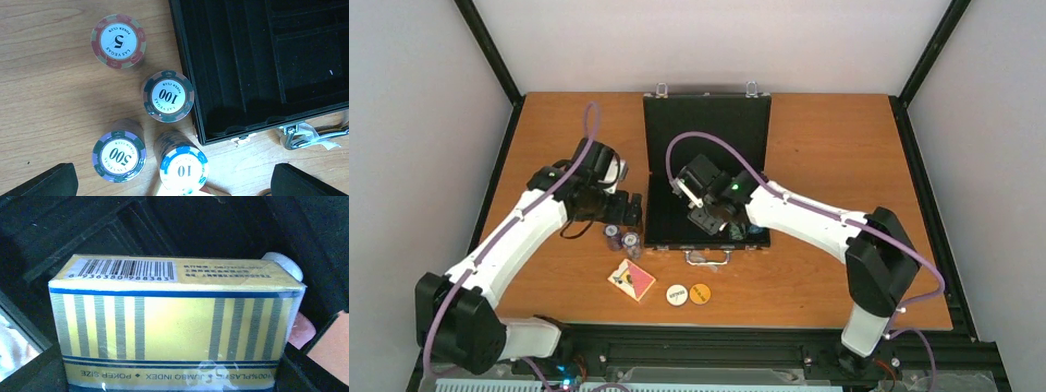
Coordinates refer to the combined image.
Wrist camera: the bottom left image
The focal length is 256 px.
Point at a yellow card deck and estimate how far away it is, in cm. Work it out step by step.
Location: (173, 322)
Endpoints: (57, 334), (290, 332)
Span in the image = √((290 − 57)² + (334 − 332)²) = 233 px
Real span ≈ 6.8 cm
Depth = focal length × real span ÷ span in the image = 256 × 6.8 ÷ 233 = 7.5 cm
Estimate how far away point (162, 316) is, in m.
0.071
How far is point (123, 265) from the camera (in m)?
0.078
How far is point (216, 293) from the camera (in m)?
0.070
